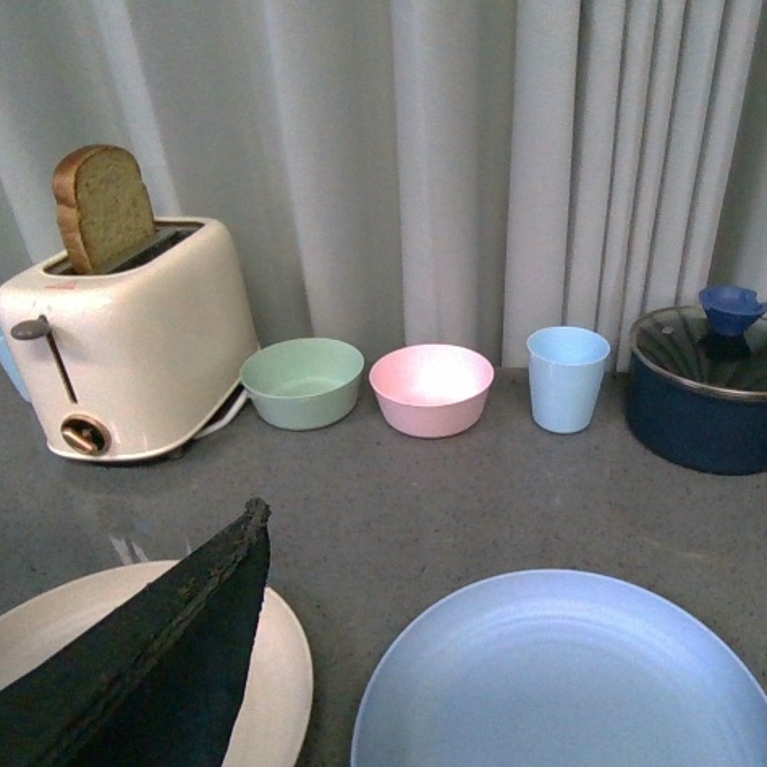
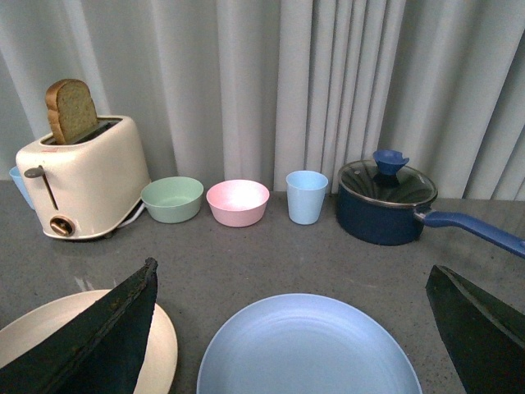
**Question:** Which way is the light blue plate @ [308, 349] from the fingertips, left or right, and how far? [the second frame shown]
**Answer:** Roughly 4.5 cm right.

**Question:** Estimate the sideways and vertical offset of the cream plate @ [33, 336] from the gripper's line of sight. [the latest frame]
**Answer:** Correction is 27.5 cm left and 25.5 cm down.

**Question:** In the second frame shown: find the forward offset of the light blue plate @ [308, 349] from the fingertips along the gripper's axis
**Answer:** It's 16.7 cm.

